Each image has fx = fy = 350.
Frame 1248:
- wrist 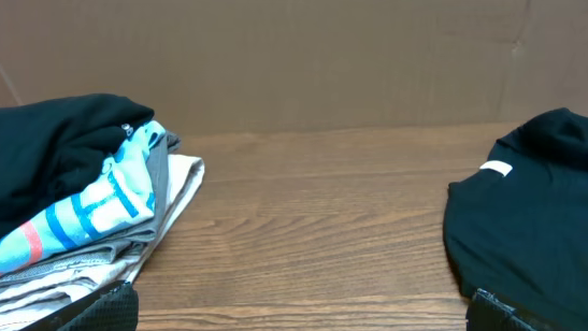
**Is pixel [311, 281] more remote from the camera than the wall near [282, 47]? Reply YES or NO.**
NO.

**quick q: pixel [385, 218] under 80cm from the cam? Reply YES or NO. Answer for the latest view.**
YES.

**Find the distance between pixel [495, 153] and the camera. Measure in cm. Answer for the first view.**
Approx. 49.8cm.

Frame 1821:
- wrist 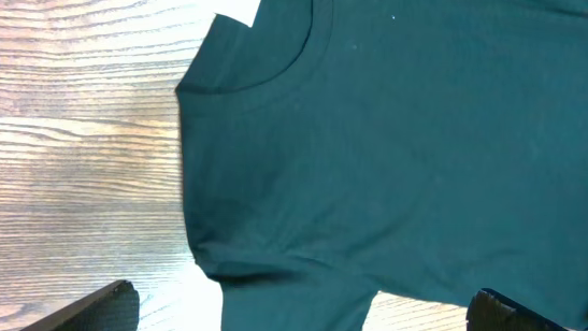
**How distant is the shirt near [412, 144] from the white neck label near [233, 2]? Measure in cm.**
Approx. 22.1cm.

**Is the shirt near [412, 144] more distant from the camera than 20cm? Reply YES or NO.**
YES.

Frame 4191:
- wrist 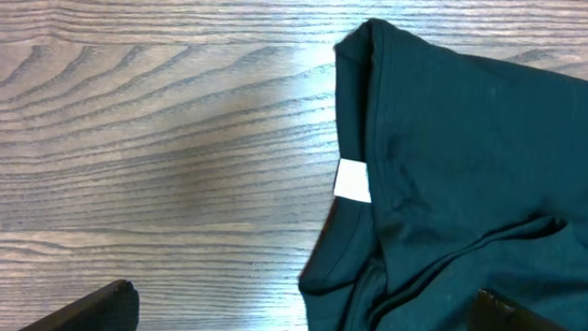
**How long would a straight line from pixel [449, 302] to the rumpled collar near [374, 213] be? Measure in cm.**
Approx. 9.3cm.

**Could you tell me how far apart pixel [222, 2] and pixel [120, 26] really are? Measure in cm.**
Approx. 6.5cm.

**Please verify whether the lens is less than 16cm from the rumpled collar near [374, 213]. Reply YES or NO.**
NO.

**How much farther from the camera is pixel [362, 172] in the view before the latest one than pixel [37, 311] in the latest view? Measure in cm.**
10.4cm.

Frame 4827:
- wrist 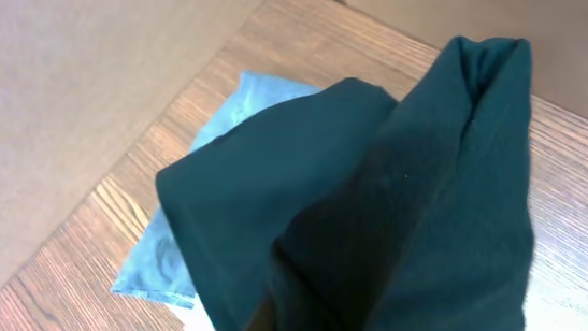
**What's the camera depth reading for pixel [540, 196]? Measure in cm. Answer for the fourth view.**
Approx. 33.0cm.

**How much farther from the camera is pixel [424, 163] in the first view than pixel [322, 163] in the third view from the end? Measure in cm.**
15.2cm.

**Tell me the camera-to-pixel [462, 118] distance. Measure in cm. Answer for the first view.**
Approx. 61.2cm.

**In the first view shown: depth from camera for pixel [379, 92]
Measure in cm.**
Approx. 58.7cm.

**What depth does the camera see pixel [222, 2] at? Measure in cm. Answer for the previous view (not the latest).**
Approx. 22.3cm.

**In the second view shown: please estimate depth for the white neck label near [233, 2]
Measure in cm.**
Approx. 30.9cm.

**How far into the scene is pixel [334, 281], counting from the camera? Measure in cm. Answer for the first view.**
Approx. 31.3cm.

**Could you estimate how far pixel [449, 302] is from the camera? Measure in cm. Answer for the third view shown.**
Approx. 25.4cm.

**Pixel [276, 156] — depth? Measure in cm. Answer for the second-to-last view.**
Approx. 24.0cm.

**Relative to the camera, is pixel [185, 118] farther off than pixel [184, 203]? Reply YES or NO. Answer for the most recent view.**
YES.

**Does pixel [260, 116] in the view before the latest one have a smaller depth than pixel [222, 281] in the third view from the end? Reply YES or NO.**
YES.

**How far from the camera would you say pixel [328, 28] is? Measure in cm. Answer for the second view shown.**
Approx. 33.0cm.

